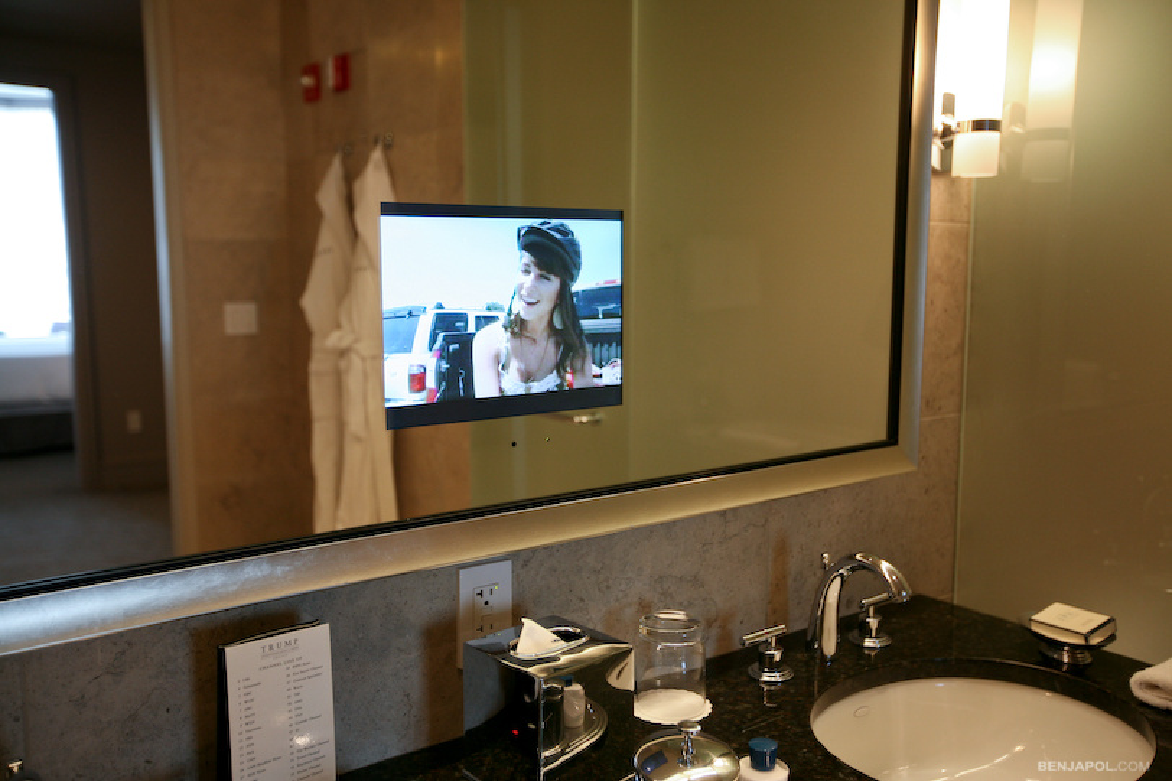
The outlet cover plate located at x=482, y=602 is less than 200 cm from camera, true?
Yes

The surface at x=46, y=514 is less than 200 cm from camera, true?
Yes

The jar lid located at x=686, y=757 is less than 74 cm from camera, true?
No

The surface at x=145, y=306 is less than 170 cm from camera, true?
Yes

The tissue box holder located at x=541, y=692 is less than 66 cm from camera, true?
No

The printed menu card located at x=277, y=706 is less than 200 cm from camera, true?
Yes

